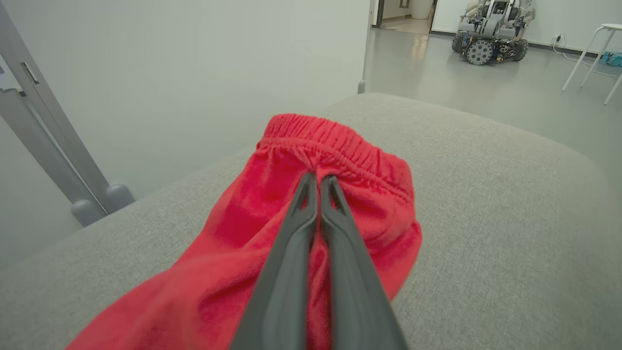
The depth of the spot at pixel <174, 122> is 55 centimeters.
Out of the spot at pixel <410, 17> and the spot at pixel <387, 83>, the one further from the camera is the spot at pixel <410, 17>.
The spot at pixel <457, 328> and the spot at pixel <515, 224> sit about 15 centimeters from each other.
From where the picture was taken, the spot at pixel <478, 58> is about 266 centimeters away.
As the crow flies, the spot at pixel <387, 83> to the spot at pixel <420, 176> is 222 centimeters.
The 3D distance between the spot at pixel <174, 122> and the spot at pixel <410, 17> comes to 503 centimeters.
From where the picture was taken, the spot at pixel <420, 176> is about 31 centimeters away.
Looking through the camera, the spot at pixel <457, 328> is about 17 centimeters away.
